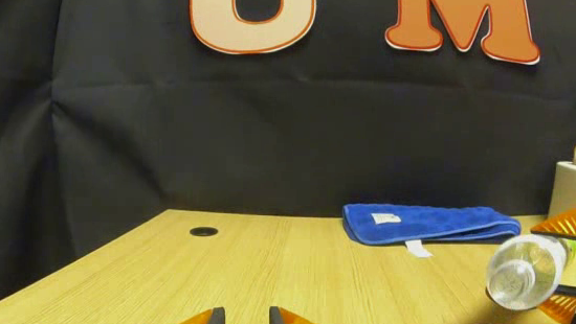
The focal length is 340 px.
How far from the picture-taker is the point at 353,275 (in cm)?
47.1

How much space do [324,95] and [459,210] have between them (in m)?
0.409

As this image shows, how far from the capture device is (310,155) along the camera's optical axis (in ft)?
2.388

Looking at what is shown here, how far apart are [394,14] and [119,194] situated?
0.779 meters

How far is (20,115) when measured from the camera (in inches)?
19.57

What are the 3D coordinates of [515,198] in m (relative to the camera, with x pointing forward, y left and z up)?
(0.662, -0.548, -0.092)

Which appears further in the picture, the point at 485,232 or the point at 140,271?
the point at 485,232

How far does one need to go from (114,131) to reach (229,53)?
0.328 metres

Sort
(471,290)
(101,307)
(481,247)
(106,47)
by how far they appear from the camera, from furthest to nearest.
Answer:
(106,47), (481,247), (471,290), (101,307)

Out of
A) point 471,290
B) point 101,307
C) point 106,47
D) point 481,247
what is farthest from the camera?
point 106,47

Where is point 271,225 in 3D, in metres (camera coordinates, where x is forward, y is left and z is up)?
(0.712, 0.033, -0.156)

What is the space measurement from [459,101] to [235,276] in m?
0.589

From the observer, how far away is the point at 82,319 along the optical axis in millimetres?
274

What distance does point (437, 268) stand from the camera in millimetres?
476

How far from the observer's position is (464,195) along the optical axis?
0.690 metres

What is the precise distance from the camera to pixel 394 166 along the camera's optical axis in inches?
27.77

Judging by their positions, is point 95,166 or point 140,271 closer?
point 140,271

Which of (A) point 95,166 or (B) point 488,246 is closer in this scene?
(B) point 488,246

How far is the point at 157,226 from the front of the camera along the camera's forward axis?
0.658m

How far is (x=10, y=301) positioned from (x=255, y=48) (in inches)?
26.90

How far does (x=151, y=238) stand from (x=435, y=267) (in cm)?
50.7

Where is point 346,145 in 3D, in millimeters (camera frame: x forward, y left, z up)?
(711, -125, 40)

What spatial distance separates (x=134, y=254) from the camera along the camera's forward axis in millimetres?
487
